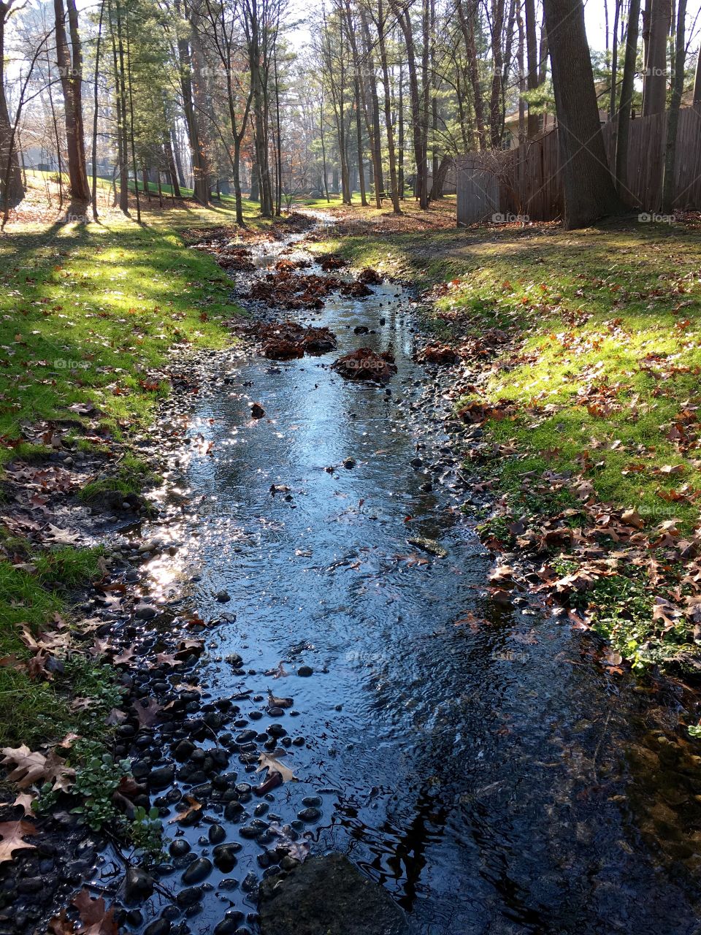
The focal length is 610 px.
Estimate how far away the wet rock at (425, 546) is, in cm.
564.1
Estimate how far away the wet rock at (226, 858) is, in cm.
288.7
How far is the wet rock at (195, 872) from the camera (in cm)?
282.2
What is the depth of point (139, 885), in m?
2.718
